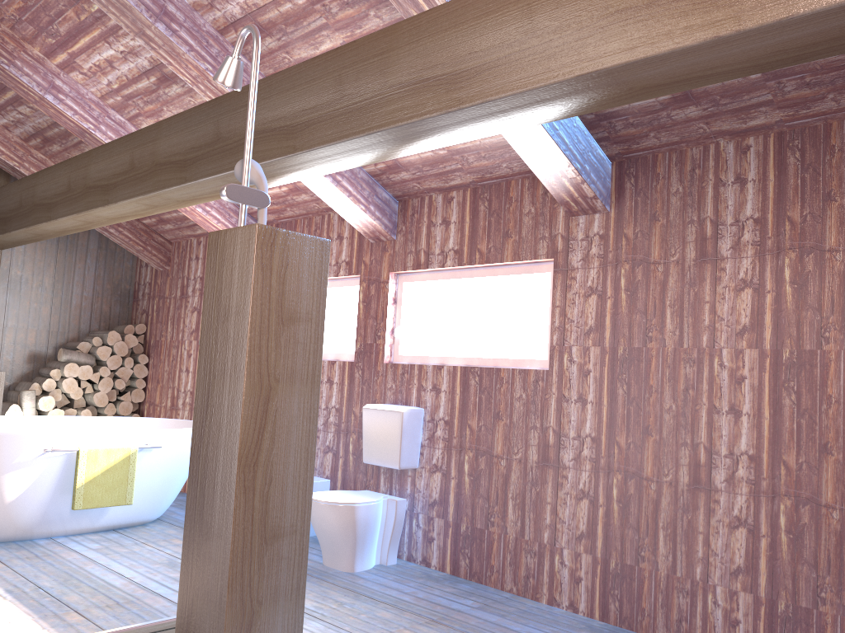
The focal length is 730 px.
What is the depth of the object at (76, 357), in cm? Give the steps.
Opposite edges: (57, 353), (95, 361)
True size ≈ 34.8 cm
Size in the image = √((95 - 57)² + (361 - 353)²) = 39 px
Depth = focal length × true size / size in the image = 730 × 34.8 / 39 = 651.4 cm
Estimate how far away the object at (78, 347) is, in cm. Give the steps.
Opposite edges: (64, 344), (89, 351)
True size ≈ 23.8 cm
Size in the image = √((89 - 64)² + (351 - 344)²) = 26 px
Depth = focal length × true size / size in the image = 730 × 23.8 / 26 = 668.2 cm
